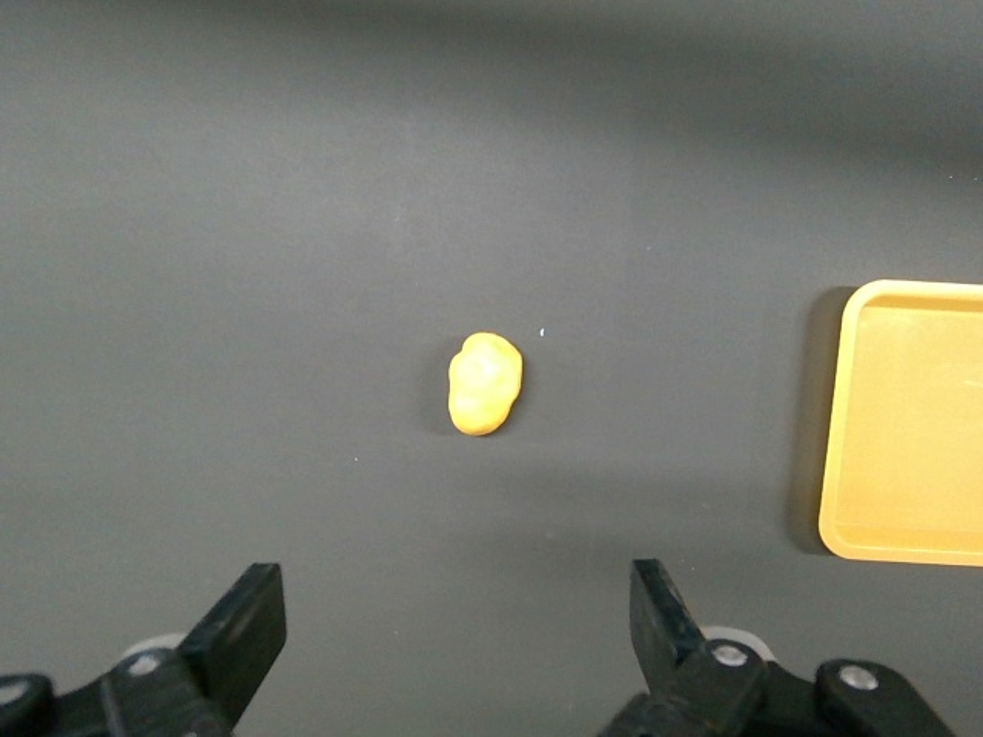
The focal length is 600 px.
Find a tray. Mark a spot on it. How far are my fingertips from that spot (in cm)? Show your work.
Where the fingertips would meet: pixel (458, 600), depth ≈ 16.4 cm
Tray: pixel (902, 482), depth ≈ 57.4 cm
Forward = object depth − fingertip depth = 57.4 − 16.4 = 41.0 cm
Right of the fingertips ≈ 40.5 cm
Down from the fingertips ≈ 4.3 cm
Total distance = √(forward² + right² + down²) = √(41.0² + 40.5² + 4.3²) = 57.8 cm
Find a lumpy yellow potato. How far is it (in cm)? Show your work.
Position in the image: (486, 369)
Opposite edges: (485, 332), (485, 433)
Span in the image = 433 − 332 = 101 px
True span ≈ 9.1 cm
Depth = focal length × true span / span in the image = 600 × 9.1 / 101 = 54.1 cm
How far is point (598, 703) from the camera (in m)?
0.611
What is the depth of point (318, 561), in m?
0.598
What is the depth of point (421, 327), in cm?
57.2
